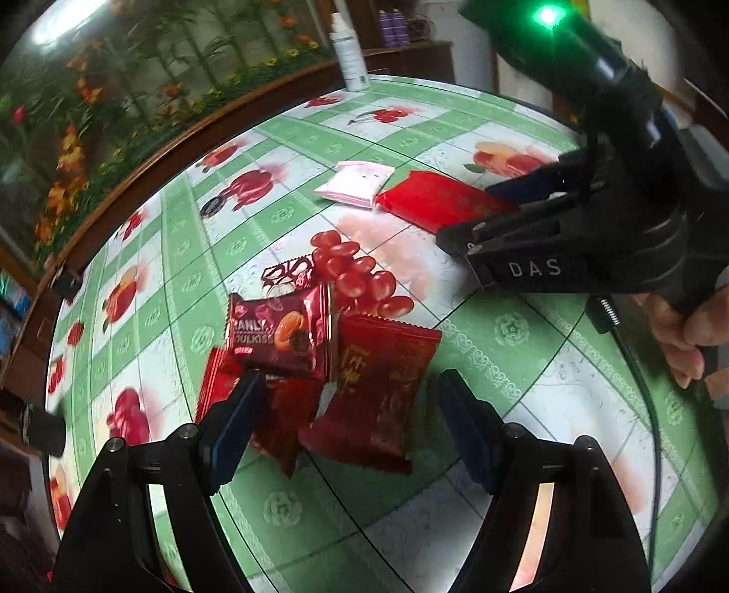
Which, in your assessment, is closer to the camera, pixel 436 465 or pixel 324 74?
pixel 436 465

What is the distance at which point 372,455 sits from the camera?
4.10 inches

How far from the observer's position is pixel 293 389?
121mm

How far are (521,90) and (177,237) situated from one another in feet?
4.362

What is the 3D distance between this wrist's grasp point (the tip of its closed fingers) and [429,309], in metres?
0.056

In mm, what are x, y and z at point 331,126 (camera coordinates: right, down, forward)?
(-26, -238, 334)

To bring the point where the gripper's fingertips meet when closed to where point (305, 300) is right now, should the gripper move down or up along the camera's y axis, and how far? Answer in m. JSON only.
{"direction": "up", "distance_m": 0.034}

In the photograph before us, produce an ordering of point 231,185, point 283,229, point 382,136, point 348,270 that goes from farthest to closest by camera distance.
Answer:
point 231,185
point 382,136
point 283,229
point 348,270

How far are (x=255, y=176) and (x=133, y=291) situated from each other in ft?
0.653

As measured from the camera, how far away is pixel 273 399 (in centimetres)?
11.9

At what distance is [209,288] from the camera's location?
0.209 metres

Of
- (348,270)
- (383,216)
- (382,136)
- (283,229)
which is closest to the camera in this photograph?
(348,270)

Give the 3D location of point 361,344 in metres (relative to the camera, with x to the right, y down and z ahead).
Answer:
(0.005, 0.021, 0.128)

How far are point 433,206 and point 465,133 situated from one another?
0.162 m

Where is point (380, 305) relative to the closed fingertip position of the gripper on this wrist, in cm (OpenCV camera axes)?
(1.7, -3.1, 2.8)

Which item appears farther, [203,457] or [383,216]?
[383,216]

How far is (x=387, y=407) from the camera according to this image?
0.112m

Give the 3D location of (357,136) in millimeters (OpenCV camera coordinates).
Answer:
(8, -192, 294)

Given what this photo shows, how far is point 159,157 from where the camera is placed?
0.784 m

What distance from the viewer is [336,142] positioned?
11.70 inches

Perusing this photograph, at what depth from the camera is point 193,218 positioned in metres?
0.293

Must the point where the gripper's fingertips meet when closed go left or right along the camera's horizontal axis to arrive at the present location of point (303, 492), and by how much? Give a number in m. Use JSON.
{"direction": "left", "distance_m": 0.023}

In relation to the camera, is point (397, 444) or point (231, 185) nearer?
point (397, 444)

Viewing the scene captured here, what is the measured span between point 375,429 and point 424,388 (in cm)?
3.4

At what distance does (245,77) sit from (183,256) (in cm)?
110.1

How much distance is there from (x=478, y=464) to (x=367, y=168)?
0.229m

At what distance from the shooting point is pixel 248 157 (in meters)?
0.351
